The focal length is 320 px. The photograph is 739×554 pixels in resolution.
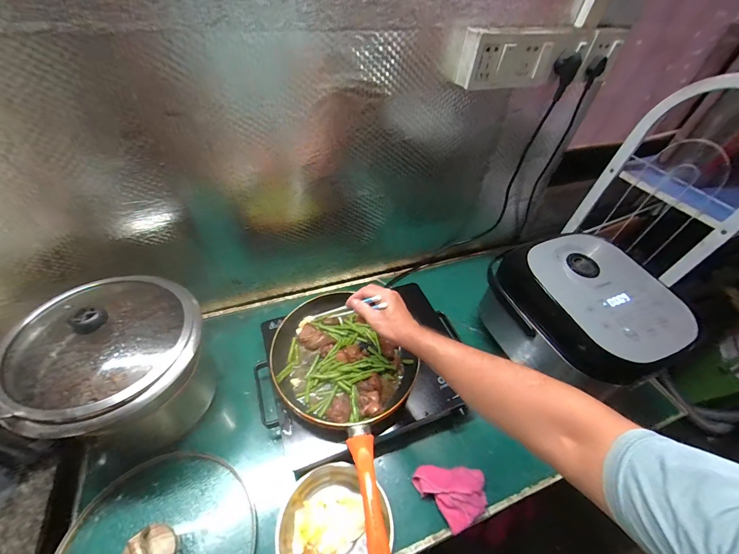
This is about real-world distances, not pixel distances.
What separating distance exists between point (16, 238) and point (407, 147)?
72.3 centimetres

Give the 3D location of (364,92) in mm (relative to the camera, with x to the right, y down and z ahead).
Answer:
(-9, -328, 570)

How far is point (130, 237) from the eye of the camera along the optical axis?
0.592m

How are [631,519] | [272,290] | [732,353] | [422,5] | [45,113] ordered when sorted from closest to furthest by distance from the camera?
[631,519] → [45,113] → [422,5] → [272,290] → [732,353]

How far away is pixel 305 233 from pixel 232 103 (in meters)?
0.312

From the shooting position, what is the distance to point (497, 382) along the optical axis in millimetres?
389

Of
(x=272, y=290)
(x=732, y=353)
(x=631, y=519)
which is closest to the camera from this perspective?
(x=631, y=519)

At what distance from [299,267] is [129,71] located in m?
0.483

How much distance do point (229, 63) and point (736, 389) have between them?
6.015ft

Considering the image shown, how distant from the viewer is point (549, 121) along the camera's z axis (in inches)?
30.79

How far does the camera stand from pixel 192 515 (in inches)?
20.28

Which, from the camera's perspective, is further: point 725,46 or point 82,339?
point 725,46

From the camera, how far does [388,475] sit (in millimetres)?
591

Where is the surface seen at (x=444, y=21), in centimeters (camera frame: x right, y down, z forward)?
(12.6, -42.8, 53.8)

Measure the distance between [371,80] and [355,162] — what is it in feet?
0.504

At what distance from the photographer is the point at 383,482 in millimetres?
582

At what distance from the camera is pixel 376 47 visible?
1.732 ft

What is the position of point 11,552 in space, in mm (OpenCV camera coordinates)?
(-565, 434, 506)

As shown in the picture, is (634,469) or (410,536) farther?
(410,536)

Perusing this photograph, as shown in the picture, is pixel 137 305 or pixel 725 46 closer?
pixel 137 305

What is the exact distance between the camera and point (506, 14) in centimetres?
56.7

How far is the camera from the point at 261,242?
0.758m

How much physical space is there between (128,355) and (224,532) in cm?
31.8
